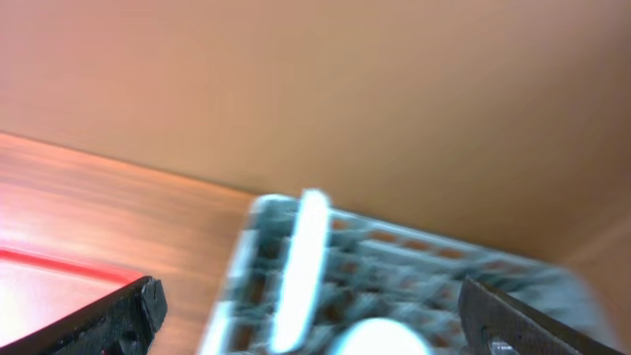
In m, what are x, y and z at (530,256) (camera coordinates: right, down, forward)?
(0.423, 0.155, 0.613)

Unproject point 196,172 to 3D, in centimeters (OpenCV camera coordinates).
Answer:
(-20.1, -0.8, 55.5)

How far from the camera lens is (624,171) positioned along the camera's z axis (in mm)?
460

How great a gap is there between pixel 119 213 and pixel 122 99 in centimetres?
17.3

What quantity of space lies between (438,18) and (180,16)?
0.943 ft

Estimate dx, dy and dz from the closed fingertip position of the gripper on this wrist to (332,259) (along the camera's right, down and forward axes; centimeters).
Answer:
(3.0, 8.9, 38.2)

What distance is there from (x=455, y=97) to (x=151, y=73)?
1.304ft

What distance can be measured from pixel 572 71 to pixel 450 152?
0.16 m

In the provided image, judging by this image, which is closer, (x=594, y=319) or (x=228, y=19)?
(x=228, y=19)

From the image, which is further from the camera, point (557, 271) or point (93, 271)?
point (557, 271)

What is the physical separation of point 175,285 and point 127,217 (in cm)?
14.0

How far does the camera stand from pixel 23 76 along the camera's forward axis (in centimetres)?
45.3

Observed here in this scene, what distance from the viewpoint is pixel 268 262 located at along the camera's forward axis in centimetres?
46.8

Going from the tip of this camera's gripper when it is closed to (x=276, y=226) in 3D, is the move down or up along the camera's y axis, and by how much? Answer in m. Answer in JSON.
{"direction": "down", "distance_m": 0.039}

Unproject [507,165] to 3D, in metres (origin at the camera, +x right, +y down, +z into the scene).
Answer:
(0.287, -0.017, 0.468)

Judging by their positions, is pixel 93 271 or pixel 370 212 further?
pixel 370 212

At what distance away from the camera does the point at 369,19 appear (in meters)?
0.35

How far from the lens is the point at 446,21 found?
0.34m

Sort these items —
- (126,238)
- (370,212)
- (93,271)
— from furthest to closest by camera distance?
(370,212) > (126,238) > (93,271)

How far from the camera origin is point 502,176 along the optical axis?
0.48 m

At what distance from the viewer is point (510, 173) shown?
0.48 meters

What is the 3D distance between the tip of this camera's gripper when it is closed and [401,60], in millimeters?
344

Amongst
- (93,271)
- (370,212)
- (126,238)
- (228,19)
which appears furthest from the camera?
(370,212)

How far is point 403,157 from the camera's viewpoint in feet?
1.57

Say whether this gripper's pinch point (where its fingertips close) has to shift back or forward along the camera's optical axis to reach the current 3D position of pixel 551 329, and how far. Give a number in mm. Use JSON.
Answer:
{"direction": "back", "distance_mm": 31}

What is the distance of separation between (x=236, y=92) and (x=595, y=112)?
1.511 feet

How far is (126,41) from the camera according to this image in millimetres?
397
